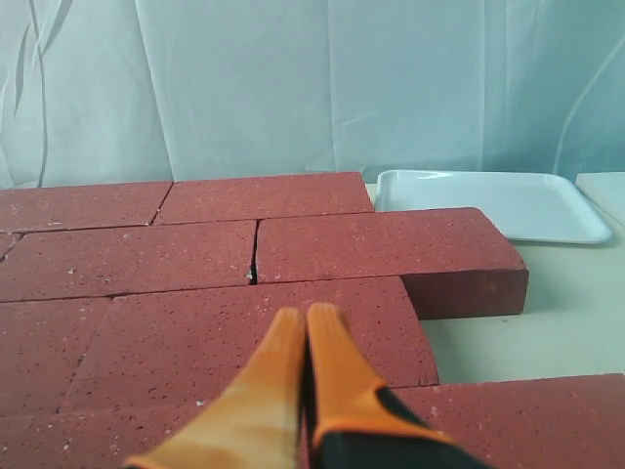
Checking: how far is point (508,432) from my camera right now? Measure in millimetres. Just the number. 271
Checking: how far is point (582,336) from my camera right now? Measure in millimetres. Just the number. 410
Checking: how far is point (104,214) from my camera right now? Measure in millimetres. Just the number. 537
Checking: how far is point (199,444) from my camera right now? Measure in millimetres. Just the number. 63
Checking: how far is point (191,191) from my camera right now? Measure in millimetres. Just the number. 581
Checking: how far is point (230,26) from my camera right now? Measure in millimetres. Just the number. 634
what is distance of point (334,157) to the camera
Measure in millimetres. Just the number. 720
